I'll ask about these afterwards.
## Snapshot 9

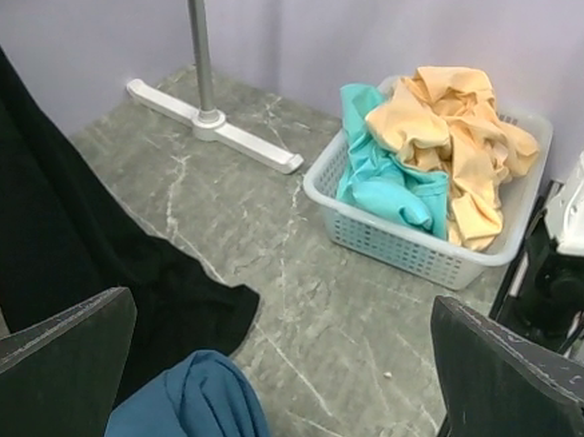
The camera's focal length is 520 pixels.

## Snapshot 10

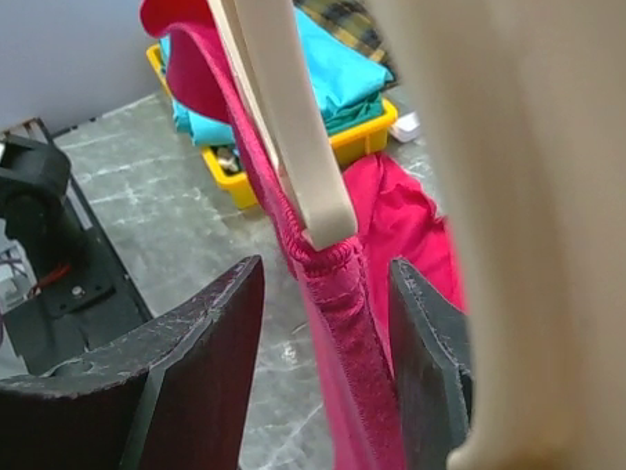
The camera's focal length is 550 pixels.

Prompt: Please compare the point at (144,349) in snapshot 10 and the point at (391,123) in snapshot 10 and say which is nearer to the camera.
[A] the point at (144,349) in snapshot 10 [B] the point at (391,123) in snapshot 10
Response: A

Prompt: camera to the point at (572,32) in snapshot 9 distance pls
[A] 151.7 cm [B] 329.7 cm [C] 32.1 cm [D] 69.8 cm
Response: D

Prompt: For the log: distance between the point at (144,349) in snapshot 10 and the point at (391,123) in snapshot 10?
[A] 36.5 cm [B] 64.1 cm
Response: B

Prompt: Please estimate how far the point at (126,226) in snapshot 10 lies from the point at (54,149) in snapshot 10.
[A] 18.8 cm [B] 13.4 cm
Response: B

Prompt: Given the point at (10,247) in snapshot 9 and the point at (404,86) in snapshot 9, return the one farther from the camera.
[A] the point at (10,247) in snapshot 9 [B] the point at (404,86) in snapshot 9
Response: B

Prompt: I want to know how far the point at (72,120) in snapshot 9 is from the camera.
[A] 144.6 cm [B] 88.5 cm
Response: B

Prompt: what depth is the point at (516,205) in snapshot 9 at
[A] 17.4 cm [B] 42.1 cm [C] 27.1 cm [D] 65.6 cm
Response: D

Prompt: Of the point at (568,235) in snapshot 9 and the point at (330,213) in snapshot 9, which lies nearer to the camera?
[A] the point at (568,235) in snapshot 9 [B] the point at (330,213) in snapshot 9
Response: A

